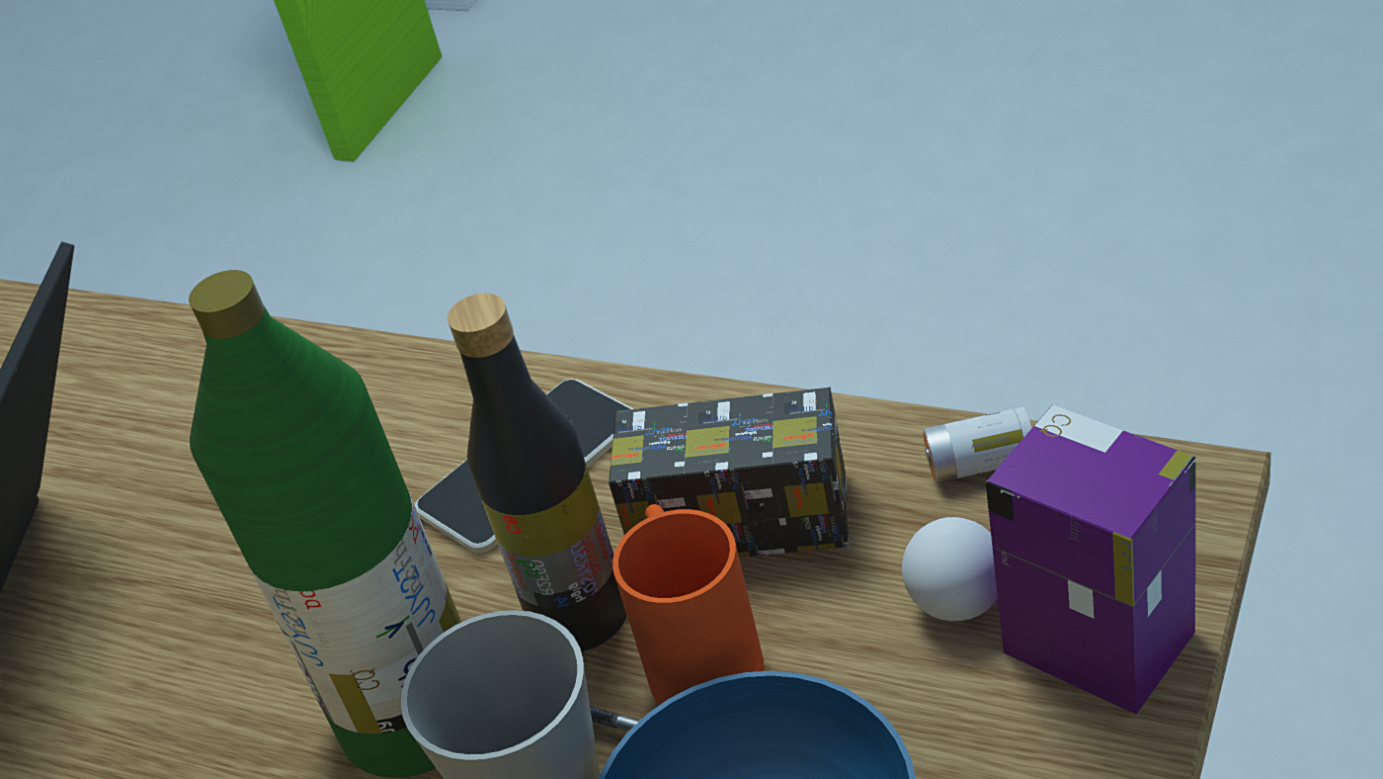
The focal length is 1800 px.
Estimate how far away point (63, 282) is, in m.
1.07
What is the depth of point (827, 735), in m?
0.92
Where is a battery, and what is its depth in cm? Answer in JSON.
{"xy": [974, 444], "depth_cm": 105.7}
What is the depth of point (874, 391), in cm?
217.1
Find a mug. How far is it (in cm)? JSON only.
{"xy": [694, 621], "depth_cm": 92.7}
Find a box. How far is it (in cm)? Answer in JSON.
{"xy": [738, 468], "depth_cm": 101.4}
